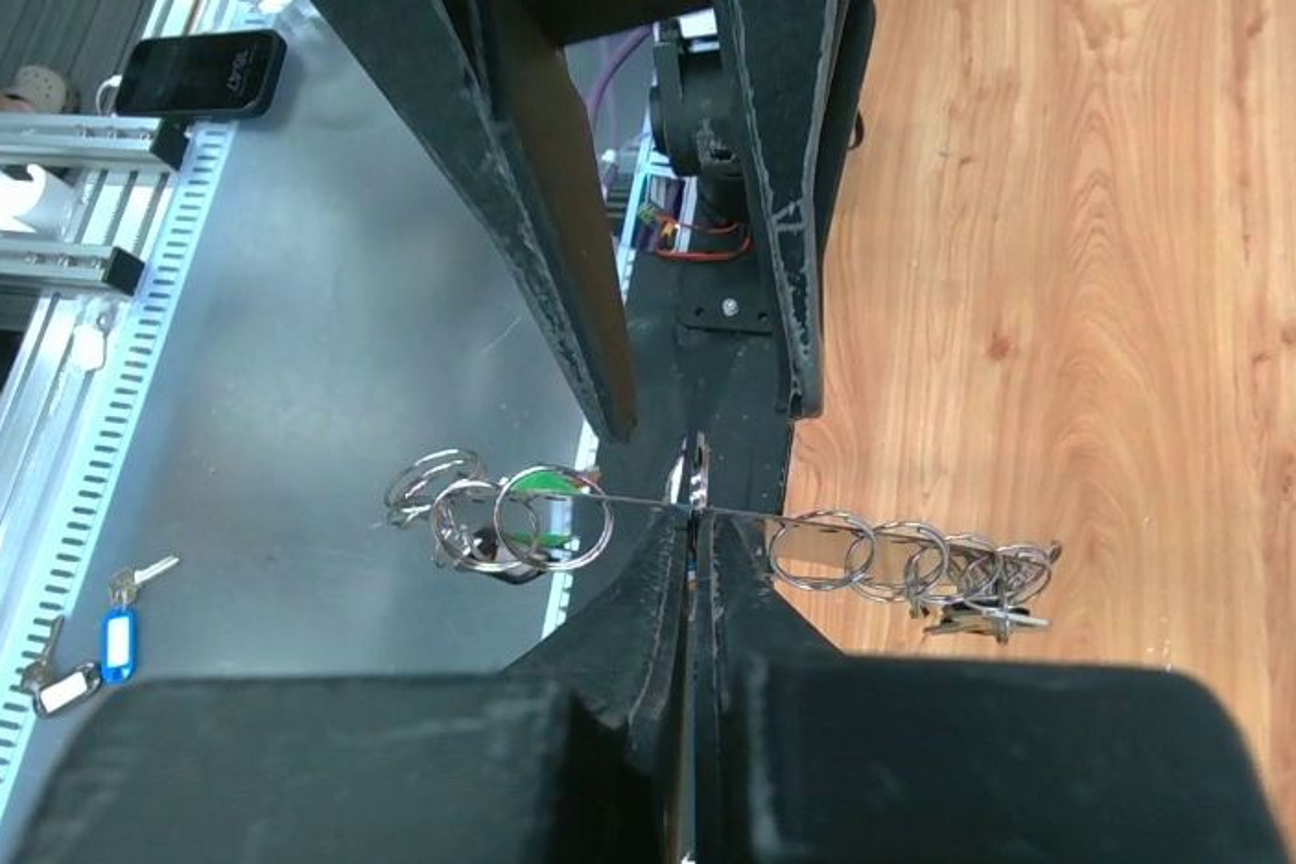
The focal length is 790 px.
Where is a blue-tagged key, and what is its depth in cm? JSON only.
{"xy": [120, 630], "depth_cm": 51.5}
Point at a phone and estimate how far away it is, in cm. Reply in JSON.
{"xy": [207, 74], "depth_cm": 62.9}
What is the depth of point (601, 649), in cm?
8.4
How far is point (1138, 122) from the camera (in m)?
0.493
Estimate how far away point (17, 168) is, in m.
0.634
